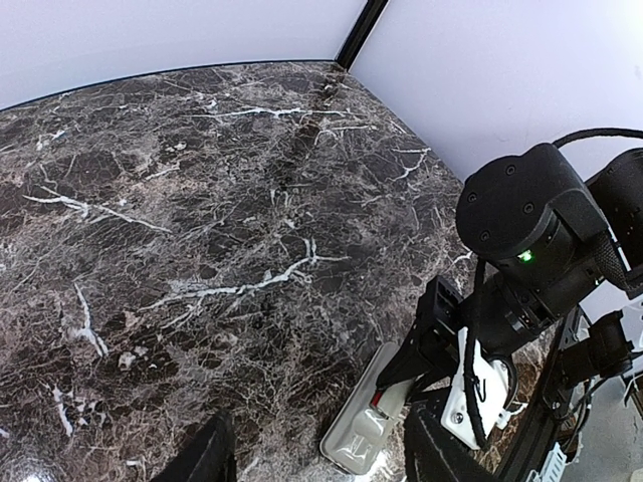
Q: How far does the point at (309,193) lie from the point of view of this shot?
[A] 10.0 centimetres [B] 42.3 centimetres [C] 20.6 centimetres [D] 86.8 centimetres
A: B
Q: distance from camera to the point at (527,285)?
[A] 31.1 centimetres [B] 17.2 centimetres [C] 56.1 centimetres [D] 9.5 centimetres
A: B
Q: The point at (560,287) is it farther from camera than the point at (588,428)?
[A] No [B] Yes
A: A
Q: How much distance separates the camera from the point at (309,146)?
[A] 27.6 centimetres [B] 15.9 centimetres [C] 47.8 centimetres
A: C
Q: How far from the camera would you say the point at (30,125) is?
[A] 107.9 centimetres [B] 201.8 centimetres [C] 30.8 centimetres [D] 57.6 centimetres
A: C
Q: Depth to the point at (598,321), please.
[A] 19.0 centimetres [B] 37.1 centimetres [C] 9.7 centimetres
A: B
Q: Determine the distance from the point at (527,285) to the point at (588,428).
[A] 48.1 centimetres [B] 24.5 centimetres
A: A
